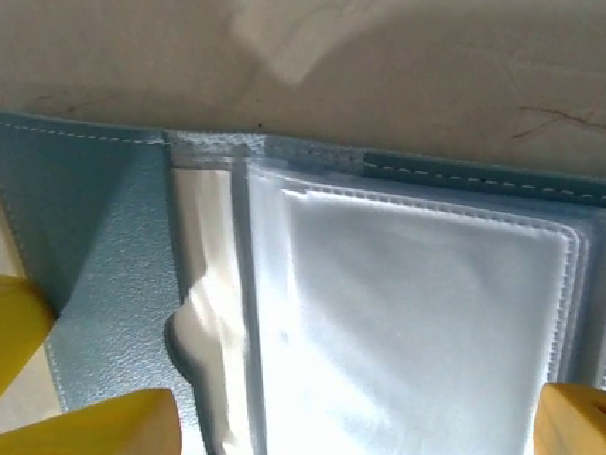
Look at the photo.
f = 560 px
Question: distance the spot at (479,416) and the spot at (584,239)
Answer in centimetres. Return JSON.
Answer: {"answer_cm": 4.3}

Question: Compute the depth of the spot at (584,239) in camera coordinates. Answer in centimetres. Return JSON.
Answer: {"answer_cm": 8.1}

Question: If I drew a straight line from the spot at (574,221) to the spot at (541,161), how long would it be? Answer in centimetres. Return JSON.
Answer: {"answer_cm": 1.3}

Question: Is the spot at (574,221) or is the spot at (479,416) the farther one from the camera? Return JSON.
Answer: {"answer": "spot at (479,416)"}

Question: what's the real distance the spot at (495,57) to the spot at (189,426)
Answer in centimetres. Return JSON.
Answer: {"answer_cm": 11.9}

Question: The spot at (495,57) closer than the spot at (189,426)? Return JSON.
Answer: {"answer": true}

